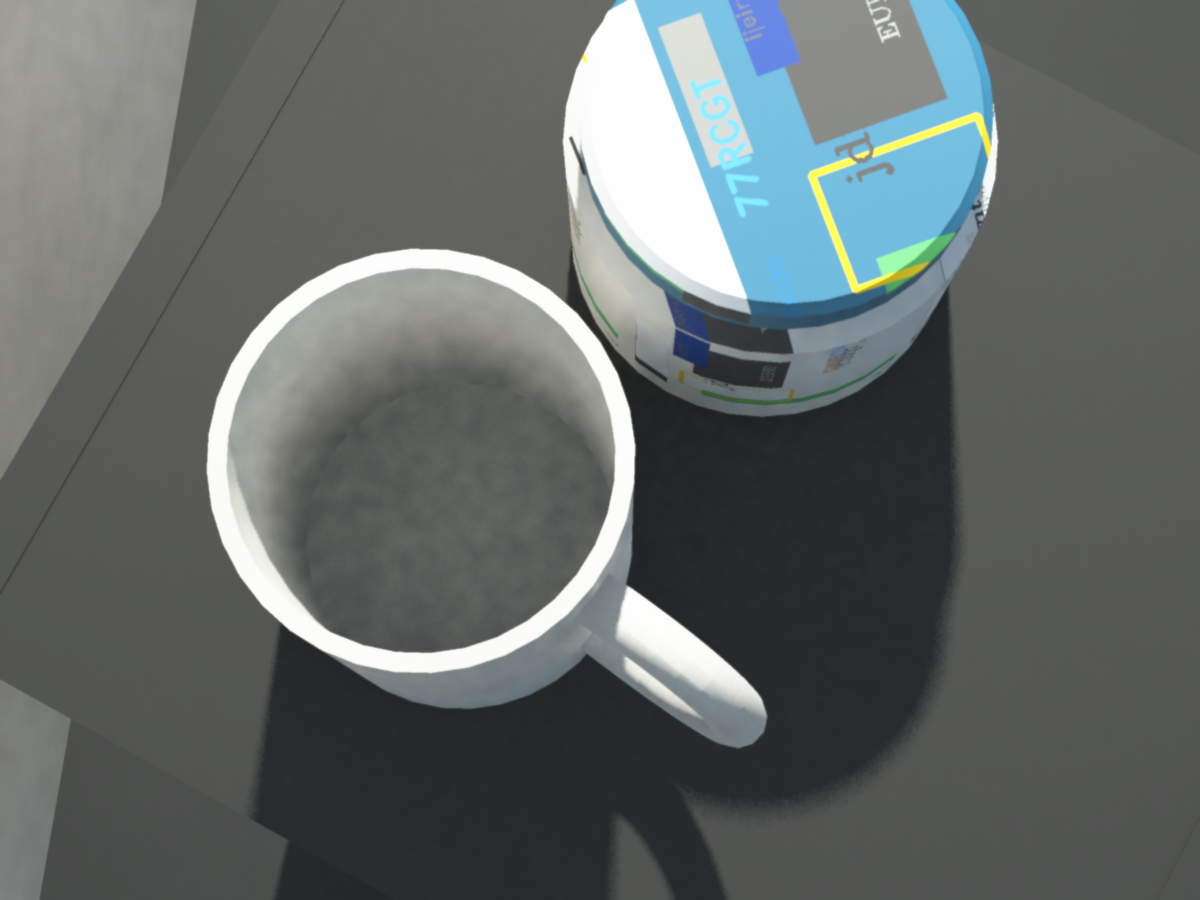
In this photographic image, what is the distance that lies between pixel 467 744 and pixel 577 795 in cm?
2.4

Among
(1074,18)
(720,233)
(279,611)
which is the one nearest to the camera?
(279,611)

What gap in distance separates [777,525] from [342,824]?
0.350 ft

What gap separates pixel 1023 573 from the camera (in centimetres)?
53.8

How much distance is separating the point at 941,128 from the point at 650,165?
5.0 cm

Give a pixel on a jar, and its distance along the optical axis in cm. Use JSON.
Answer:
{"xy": [775, 189], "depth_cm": 45.3}

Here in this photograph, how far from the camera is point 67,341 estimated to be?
111.0 centimetres

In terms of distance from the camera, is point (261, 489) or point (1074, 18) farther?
point (1074, 18)

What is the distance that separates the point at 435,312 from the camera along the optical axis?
0.47m

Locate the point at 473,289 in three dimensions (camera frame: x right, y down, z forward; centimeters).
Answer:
(-2.1, -2.7, 44.3)

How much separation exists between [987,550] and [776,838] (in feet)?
0.24

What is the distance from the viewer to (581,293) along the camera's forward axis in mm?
547

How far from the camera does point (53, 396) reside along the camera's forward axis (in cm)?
54.4

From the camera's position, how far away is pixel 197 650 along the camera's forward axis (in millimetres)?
537

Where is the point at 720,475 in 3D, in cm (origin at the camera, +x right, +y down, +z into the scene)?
(2.5, 0.5, 54.1)

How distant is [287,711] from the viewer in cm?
53.5

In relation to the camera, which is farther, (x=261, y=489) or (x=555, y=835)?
(x=555, y=835)

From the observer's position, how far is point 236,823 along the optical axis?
1215mm
